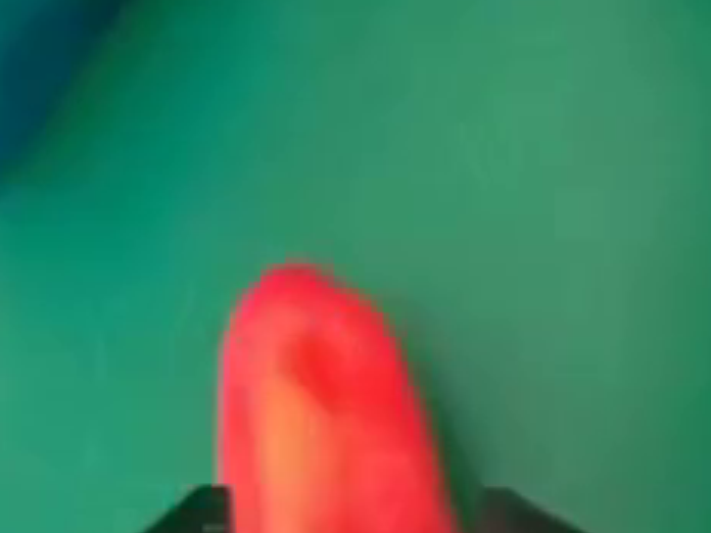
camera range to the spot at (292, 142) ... 250 millimetres
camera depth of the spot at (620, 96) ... 226 millimetres
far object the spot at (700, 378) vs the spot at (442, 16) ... The spot at (442, 16)
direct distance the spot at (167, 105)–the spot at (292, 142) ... 44 millimetres
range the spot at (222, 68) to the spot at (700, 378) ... 151 millimetres
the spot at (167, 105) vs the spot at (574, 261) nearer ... The spot at (574, 261)
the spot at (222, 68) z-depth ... 273 millimetres
